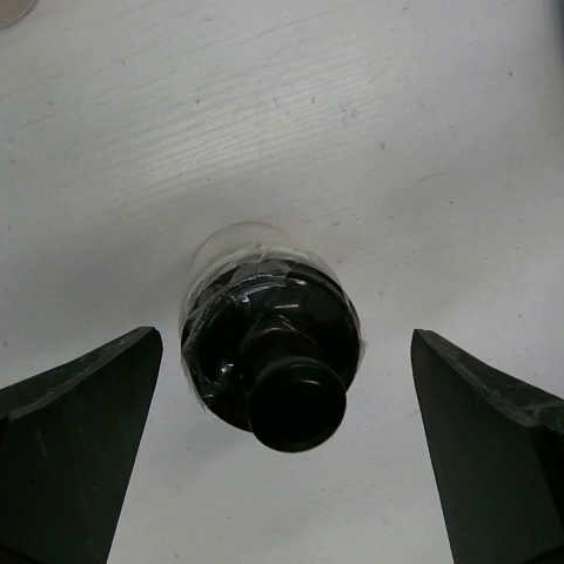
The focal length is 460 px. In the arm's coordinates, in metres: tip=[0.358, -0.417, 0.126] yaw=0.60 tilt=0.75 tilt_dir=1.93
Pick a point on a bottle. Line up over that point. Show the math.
Bottle: at (270, 334)
Where the gripper would land: (283, 338)
Error right in the picture ≈ -0.006 m
Error up in the picture ≈ 0.005 m
Picture right, in the arm's axes = (cos(yaw), sin(yaw)) = (cos(0.60), sin(0.60)) = (0.825, 0.565)
Picture up, in the arm's axes = (-sin(yaw), cos(yaw)) = (-0.565, 0.825)
Move = error right × picture right + error up × picture up = -0.006 × (0.825, 0.565) + 0.005 × (-0.565, 0.825) = (-0.008, 0.001) m
Goal = tip + move = (0.358, -0.417) + (-0.008, 0.001) = (0.350, -0.416) m
Length of the move = √((-0.008)² + 0.001²) = 0.008 m
Lined up before moving (within 0.02 m)? 0.008 < 0.02, so yes
